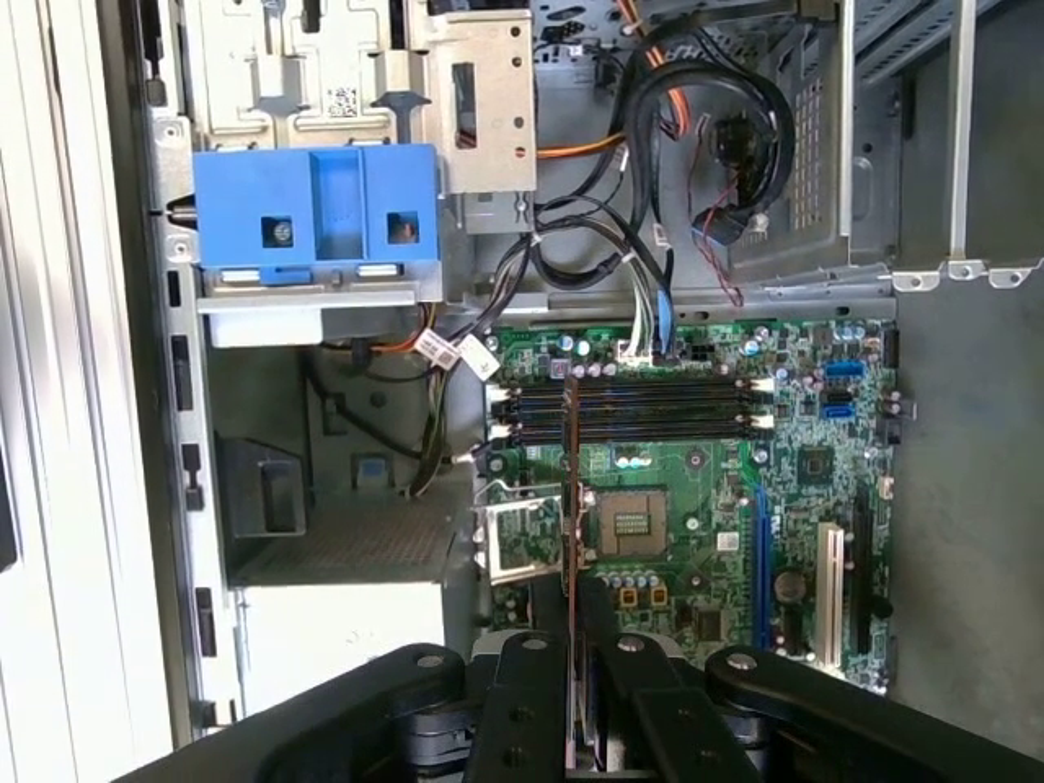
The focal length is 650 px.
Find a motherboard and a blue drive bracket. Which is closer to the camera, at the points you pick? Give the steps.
Motherboard: at (738, 452), depth ≈ 38.3 cm
Blue drive bracket: at (291, 216), depth ≈ 21.7 cm
Compare the depths: 21.7 < 38.3
Closer to the camera: blue drive bracket
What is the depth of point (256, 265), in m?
0.221
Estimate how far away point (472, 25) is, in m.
0.217
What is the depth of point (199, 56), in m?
0.220
